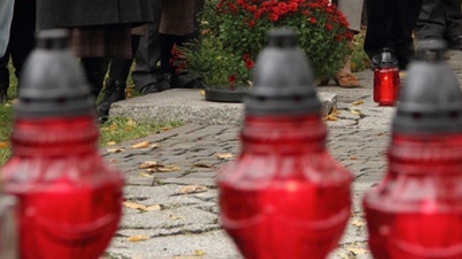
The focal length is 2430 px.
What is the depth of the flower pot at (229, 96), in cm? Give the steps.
Edges: (204, 95), (246, 95)
Real size ≈ 22.9 cm
Size in the image = 246 - 204 = 42 px
Depth = focal length * real size / size in the image = 2430 * 22.9 / 42 = 1324.9 cm
